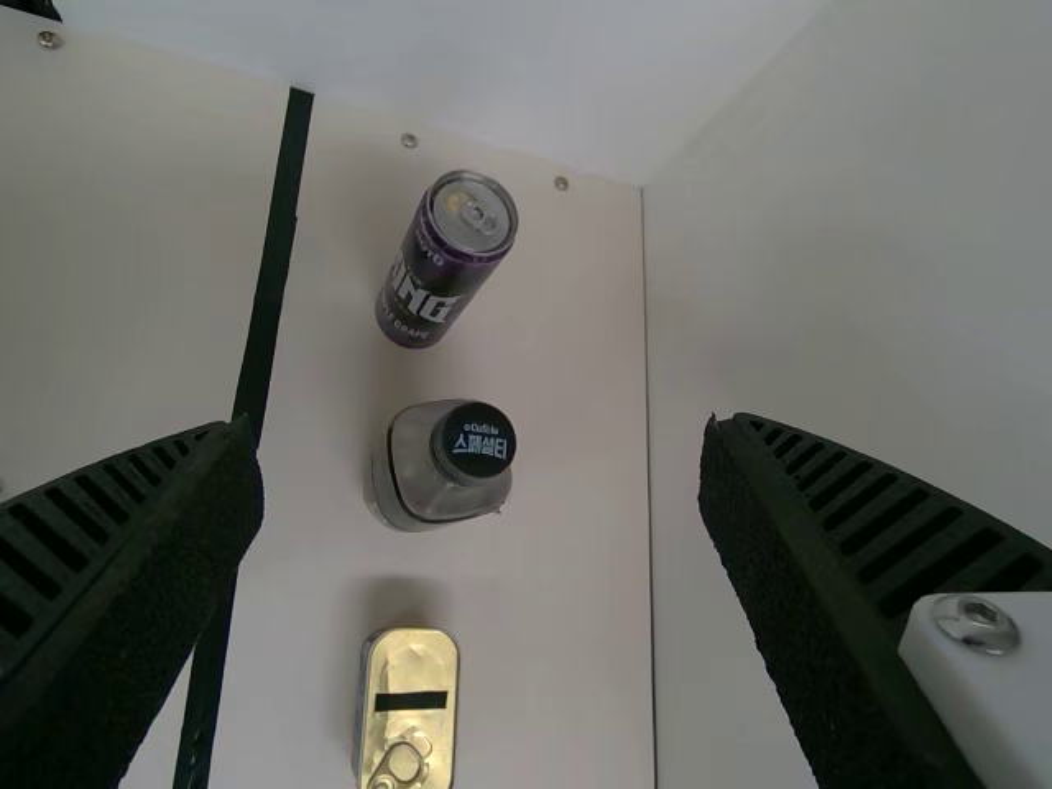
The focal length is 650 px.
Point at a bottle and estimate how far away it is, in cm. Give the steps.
Location: (415, 479)
Endpoints: (442, 401), (442, 525)
Size in the image = 525 − 401 = 124 px
Physical size ≈ 6.6 cm
Depth = focal length × physical size ÷ size in the image = 650 × 6.6 ÷ 124 = 34.6 cm
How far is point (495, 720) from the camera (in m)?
0.438
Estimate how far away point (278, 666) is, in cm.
39.8
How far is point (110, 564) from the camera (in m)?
0.075
